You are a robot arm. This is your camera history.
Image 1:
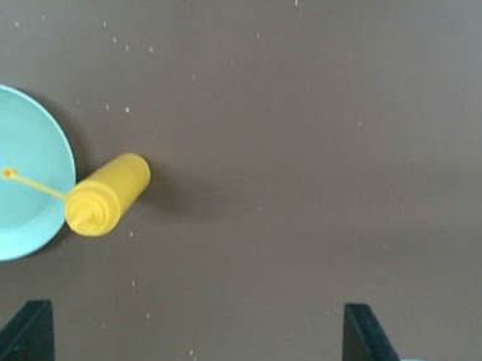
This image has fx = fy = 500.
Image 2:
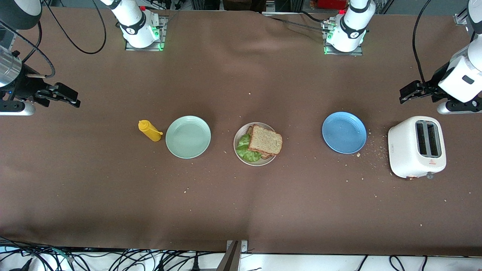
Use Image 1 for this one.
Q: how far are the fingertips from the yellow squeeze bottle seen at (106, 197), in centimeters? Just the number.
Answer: 26.9
